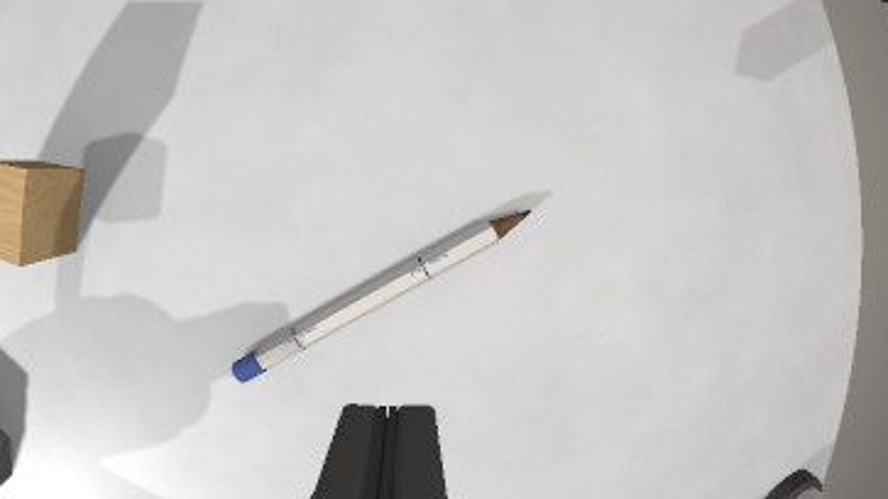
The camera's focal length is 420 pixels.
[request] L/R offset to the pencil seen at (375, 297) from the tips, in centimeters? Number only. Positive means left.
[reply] 1.2
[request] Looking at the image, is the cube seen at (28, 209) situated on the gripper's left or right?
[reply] left
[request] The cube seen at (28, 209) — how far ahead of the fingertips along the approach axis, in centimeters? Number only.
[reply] 4.9
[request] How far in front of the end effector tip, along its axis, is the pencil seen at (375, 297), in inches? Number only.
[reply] 3.0
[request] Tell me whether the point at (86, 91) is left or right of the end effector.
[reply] left
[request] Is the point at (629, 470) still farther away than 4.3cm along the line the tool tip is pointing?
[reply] yep
